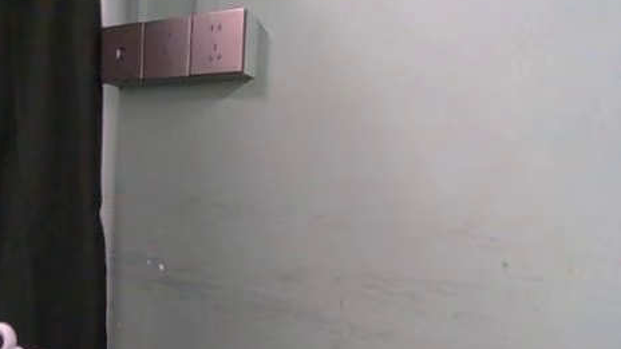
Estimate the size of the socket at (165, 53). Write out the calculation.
Physical span ~ 8.6 cm
Opposite edges: (165, 79), (167, 18)
Span in the image = sqrt((167 - 165)**2 + (79 - 18)**2) = 61 px
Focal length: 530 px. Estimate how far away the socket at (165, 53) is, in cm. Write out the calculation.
Distance from the camera = focal length * physical span / span in the image = 530 * 8.6 / 61 = 74.7 cm
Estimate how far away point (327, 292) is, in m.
0.72
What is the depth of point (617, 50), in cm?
54.4
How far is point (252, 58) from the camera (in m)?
0.74
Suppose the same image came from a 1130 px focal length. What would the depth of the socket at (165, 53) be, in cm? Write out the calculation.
Distance from the camera = focal length * physical span / span in the image = 1130 * 8.6 / 61 = 159.3 cm
